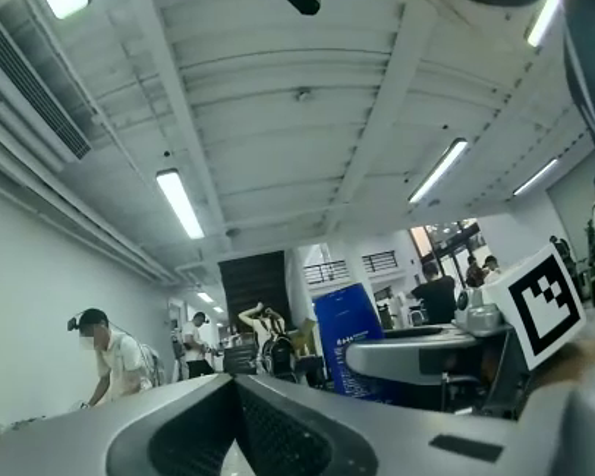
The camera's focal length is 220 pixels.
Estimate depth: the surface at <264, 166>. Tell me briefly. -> The surface at <264, 166> lies at roughly 241.3 cm from the camera.
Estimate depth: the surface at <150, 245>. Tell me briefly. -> The surface at <150, 245> lies at roughly 301.4 cm from the camera.
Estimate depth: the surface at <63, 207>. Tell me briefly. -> The surface at <63, 207> lies at roughly 128.3 cm from the camera.
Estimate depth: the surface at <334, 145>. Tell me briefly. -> The surface at <334, 145> lies at roughly 245.1 cm from the camera.
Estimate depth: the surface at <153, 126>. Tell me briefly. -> The surface at <153, 126> lies at roughly 149.6 cm from the camera.
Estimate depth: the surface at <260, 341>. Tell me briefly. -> The surface at <260, 341> lies at roughly 242.6 cm from the camera.
